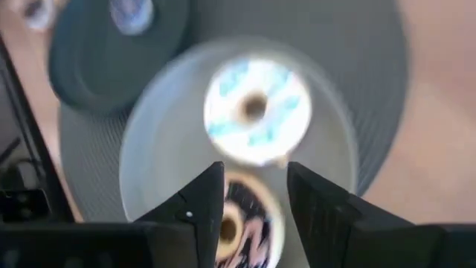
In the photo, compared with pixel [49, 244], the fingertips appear higher.
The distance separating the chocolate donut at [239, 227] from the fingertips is 3 inches.
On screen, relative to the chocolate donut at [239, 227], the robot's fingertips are higher.
